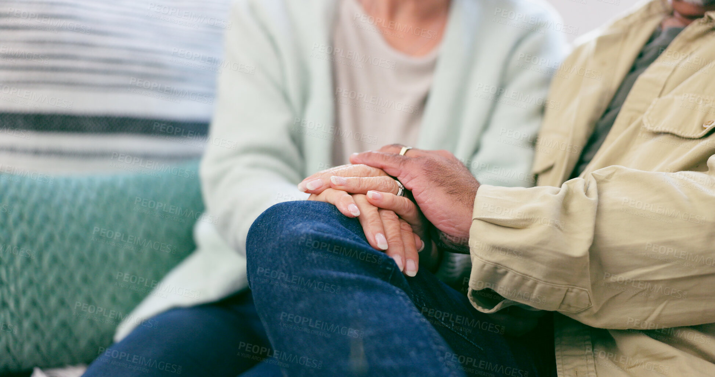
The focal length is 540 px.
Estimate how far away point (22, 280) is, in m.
0.693
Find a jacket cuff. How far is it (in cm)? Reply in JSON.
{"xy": [506, 269], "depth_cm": 51.2}
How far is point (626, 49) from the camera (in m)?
0.684
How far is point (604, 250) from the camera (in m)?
0.505
